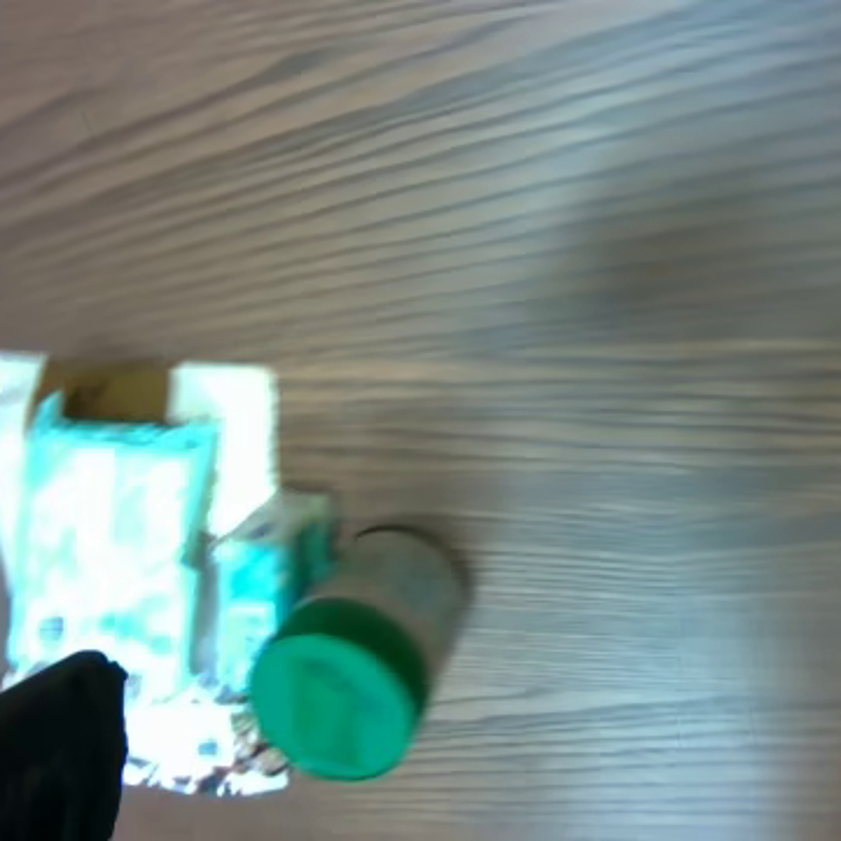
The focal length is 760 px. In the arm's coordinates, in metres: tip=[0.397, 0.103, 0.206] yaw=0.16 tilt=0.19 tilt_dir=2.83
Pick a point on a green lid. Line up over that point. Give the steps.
Green lid: at (335, 692)
Going straight down, the gripper lands at: (618, 325)
Error right in the picture ≈ -0.091 m
Error up in the picture ≈ -0.120 m
Picture right, in the arm's axes = (cos(yaw), sin(yaw)) = (cos(0.16), sin(0.16)) = (0.987, 0.159)
Picture up, in the arm's axes = (-sin(yaw), cos(yaw)) = (-0.159, 0.987)
Move = error right · picture right + error up · picture up = -0.091 · (0.987, 0.159) + (-0.120) · (-0.159, 0.987) = (-0.071, -0.133) m
Target = tip + move = (0.397, 0.103) + (-0.071, -0.133) = (0.326, -0.030) m
Length of the move = √((-0.071)² + (-0.133)²) = 0.151 m
Lined up already (within 0.02 m)? 0.151 ≥ 0.02, so no
